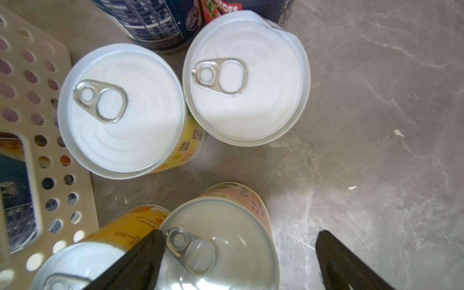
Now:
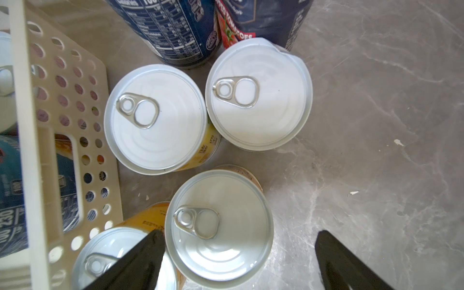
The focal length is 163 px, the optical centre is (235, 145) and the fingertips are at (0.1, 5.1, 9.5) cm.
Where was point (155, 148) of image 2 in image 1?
[124, 146]
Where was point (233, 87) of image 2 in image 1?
[217, 72]
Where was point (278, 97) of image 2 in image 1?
[270, 84]
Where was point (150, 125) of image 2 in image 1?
[117, 119]
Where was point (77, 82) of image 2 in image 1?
[27, 68]
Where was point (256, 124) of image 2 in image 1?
[245, 116]
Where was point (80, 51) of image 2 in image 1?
[31, 31]
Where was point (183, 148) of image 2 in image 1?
[158, 146]
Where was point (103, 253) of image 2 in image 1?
[67, 273]
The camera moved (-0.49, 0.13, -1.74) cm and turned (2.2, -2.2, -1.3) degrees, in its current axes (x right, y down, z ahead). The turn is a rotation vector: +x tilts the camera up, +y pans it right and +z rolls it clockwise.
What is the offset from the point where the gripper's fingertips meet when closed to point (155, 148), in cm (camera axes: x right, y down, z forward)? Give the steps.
In image 1: (124, 146)
Lens distortion: small
Corrected for the turn = (124, 146) rotated by (-2.2, 2.2, 1.3) degrees = (133, 150)
Parallax in x = 133 - 155 = -22 px
Pixels from centre = 133 - 235 = -102 px
Depth = (focal length · move right - pixels from centre · move ahead) / parallax = (163 · (-0.49) - (-102) · (-1.74)) / (-22) = (-79.87 - 177.48) / (-22) = -257.35 / (-22) = 11.7 cm
Right of the camera = (x - centre x) · depth / focal length = (155 - 235) · 11.7 / 163 = -5.7 cm
Down from the camera = (y - centre y) · depth / focal length = (148 - 145) · 11.7 / 163 = 0.2 cm
Offset = (right, down, depth) - fingertips = (-5.7, 0.2, 11.7) - (0.1, 5.1, 9.5) = (-5.8, -4.9, 2.2) cm
Would the fingertips close on that exact spot? no
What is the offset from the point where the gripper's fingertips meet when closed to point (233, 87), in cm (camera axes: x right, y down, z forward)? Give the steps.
In image 1: (217, 72)
Lens distortion: small
Corrected for the turn = (217, 72) rotated by (-2.2, 2.2, 1.3) degrees = (225, 79)
Parallax in x = 225 - 233 = -8 px, too small to triangulate
Depth by eye ≈ 11.8 cm
Right of the camera ≈ -0.2 cm
Down from the camera ≈ -3.9 cm
Offset = (right, down, depth) - fingertips = (-0.2, -3.9, 11.8) - (0.1, 5.1, 9.5) = (-0.3, -9.0, 2.3) cm
Would the fingertips close on that exact spot? no
